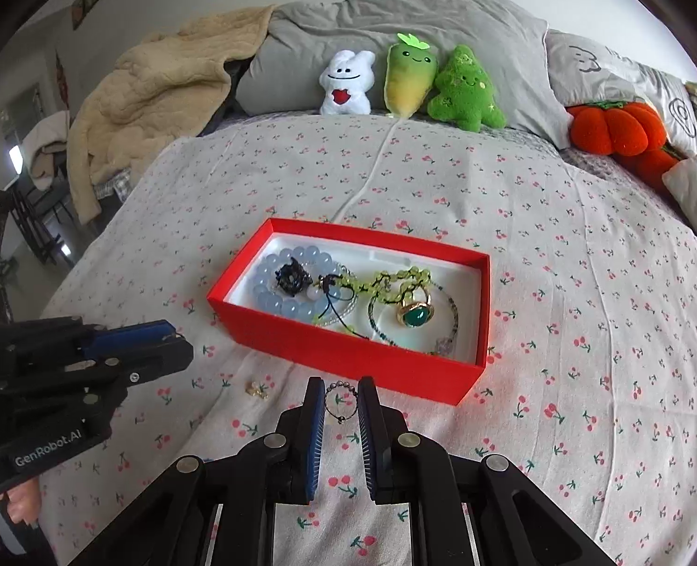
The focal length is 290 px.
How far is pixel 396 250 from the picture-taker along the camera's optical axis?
212 millimetres

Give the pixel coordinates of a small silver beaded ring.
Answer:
(341,401)

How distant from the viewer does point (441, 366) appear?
14.0cm

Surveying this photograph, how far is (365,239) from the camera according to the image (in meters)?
0.216

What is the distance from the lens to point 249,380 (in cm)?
19.2

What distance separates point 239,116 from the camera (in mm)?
775

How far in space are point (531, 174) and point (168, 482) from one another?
45.6cm

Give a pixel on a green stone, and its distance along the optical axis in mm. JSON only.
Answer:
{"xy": [416, 314], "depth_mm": 169}

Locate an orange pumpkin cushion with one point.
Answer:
[616, 129]

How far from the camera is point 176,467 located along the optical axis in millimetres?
56

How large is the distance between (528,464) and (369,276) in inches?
6.76

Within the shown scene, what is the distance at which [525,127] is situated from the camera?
532 millimetres

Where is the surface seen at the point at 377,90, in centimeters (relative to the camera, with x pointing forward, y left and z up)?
(53.6, -6.7, 43.3)

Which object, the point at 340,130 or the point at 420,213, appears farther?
the point at 340,130

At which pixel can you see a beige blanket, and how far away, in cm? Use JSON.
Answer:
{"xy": [154, 101], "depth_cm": 64.3}

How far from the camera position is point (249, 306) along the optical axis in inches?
7.63

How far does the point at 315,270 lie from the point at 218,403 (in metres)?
0.121

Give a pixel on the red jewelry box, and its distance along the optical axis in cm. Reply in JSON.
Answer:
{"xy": [355, 355], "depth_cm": 16.1}

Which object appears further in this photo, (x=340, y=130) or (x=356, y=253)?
(x=340, y=130)

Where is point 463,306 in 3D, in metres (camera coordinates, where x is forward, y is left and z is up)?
(0.181, -0.077, -0.014)

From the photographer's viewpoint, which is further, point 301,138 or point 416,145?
point 301,138

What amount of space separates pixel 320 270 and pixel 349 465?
0.134m

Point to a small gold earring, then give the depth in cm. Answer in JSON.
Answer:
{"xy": [257, 389], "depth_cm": 18.7}
